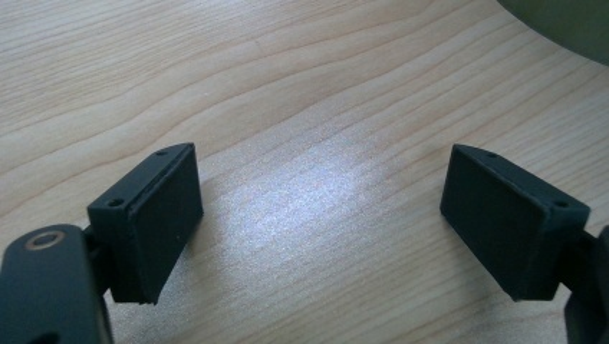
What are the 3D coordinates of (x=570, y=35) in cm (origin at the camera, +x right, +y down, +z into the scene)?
(11.3, -5.8, 13.1)

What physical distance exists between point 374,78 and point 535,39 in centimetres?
7.8

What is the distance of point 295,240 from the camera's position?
10.0 cm

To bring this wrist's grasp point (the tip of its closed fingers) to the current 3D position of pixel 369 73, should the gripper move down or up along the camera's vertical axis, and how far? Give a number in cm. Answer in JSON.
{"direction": "up", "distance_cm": 3.6}

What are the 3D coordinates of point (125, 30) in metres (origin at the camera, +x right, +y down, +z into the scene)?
(-0.078, -0.062, 0.135)

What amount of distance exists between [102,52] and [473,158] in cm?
14.6

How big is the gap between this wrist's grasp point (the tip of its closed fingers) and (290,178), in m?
0.012

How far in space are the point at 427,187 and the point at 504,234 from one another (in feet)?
0.118

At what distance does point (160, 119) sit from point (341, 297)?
0.296ft

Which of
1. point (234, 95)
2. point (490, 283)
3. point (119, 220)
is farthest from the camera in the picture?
point (234, 95)

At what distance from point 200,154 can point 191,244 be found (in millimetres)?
32

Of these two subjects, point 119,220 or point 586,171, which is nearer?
point 119,220

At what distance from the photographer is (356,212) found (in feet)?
0.341

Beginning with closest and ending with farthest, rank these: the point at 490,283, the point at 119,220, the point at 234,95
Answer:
the point at 119,220, the point at 490,283, the point at 234,95

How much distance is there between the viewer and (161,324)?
0.293 ft

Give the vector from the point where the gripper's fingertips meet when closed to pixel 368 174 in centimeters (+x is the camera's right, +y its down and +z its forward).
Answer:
(1.8, 0.5, 0.2)

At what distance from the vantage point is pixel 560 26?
131mm

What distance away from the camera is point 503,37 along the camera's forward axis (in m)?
0.137

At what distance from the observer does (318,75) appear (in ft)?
0.415

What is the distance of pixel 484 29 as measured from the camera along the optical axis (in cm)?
13.9

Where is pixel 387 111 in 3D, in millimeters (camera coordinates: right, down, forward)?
(32, -24, 120)

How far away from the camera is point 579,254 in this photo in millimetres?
62

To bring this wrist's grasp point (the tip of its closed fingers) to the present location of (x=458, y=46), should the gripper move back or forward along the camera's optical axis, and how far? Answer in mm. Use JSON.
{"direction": "forward", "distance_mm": 27}

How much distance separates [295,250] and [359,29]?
10.0cm

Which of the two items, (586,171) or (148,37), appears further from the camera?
(148,37)

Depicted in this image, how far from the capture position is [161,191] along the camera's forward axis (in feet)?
0.237
